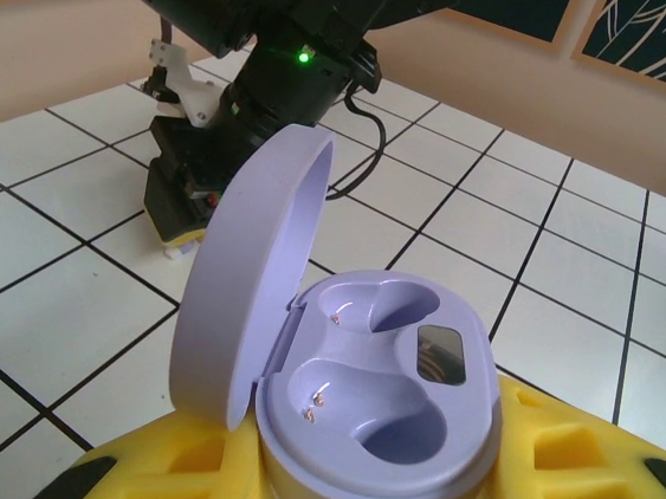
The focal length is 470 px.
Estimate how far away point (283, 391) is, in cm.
7.2
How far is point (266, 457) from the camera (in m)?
0.07
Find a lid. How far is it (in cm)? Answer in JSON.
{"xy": [252, 256], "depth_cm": 5.8}
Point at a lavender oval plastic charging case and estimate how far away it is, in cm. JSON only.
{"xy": [366, 371], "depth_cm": 7.9}
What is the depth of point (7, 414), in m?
0.26
